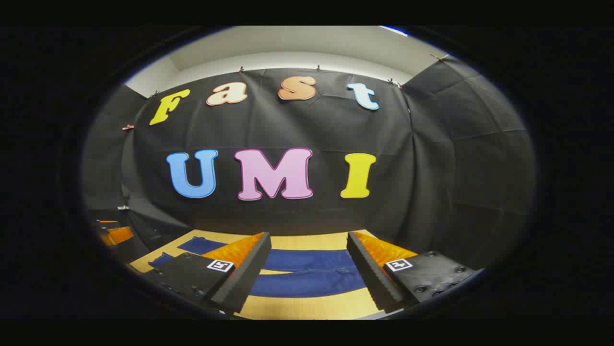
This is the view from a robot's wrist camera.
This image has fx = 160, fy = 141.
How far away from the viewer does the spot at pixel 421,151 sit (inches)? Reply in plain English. Close to 28.3 inches.
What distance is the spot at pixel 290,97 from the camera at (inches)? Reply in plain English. Estimated at 24.6 inches.
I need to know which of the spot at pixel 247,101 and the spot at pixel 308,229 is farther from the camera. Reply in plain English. Farther: the spot at pixel 308,229
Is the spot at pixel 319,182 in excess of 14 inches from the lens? yep
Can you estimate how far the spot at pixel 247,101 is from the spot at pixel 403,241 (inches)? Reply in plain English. About 49.5 inches apart.
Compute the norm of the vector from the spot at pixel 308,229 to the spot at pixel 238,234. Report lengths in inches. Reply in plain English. Roughly 14.9 inches in a straight line.
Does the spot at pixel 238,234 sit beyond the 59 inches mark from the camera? nope
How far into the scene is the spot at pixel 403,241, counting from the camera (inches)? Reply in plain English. It's 29.7 inches away.
